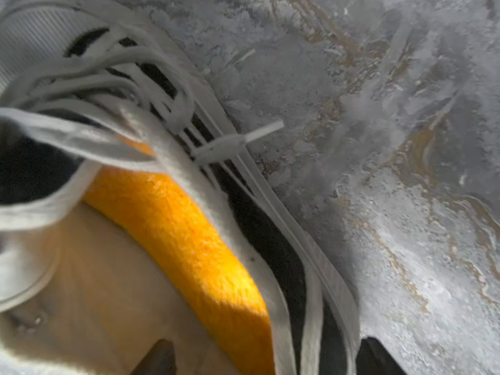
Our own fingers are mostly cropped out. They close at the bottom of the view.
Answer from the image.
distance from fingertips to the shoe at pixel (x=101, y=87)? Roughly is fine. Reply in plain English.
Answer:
Straight-line range from the fingertips to the shoe at pixel (x=101, y=87): 11 cm.
